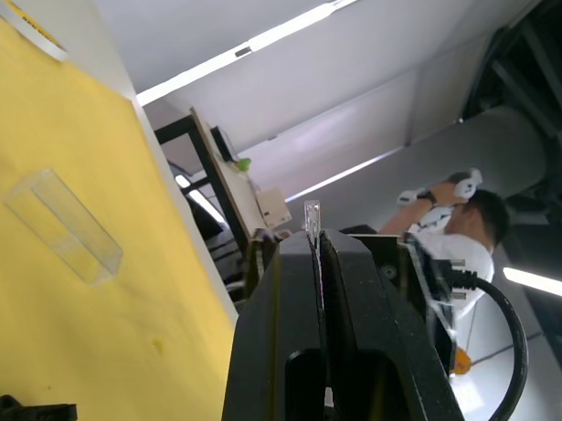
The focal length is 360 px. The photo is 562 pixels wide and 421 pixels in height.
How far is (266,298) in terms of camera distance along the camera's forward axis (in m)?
0.069

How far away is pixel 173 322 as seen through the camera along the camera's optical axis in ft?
1.194

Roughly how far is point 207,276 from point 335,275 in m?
0.526

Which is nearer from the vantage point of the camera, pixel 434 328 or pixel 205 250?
pixel 434 328

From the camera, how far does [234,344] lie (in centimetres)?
6.3

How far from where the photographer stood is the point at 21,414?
144mm

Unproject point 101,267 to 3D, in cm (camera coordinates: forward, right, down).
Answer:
(27.2, -14.0, 4.4)

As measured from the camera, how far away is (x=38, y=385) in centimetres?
17.8

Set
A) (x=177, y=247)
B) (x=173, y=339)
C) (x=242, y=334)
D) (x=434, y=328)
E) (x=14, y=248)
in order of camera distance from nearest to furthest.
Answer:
1. (x=242, y=334)
2. (x=434, y=328)
3. (x=14, y=248)
4. (x=173, y=339)
5. (x=177, y=247)

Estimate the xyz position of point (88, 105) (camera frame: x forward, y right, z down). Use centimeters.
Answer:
(43.8, -24.3, -13.2)

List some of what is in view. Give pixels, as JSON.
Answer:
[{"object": "clear rectangular cover", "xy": [65, 226]}]

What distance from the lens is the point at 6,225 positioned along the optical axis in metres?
0.214

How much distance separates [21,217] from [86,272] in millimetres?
58

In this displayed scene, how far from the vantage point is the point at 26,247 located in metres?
0.218

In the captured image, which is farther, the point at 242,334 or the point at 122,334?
the point at 122,334

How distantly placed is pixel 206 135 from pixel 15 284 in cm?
129.2

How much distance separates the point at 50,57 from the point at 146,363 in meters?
0.356

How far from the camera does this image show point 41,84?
345 mm
